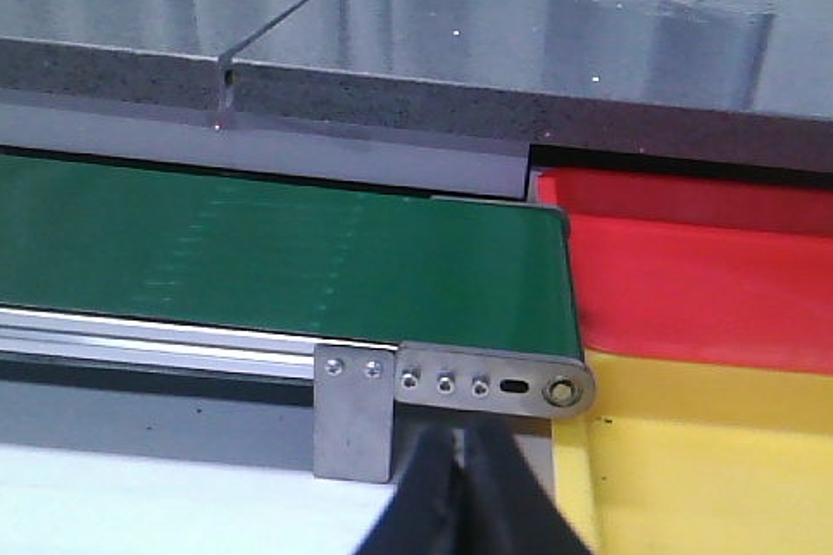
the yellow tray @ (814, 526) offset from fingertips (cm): right by 14.6; down by 16.2; forward by 20.2
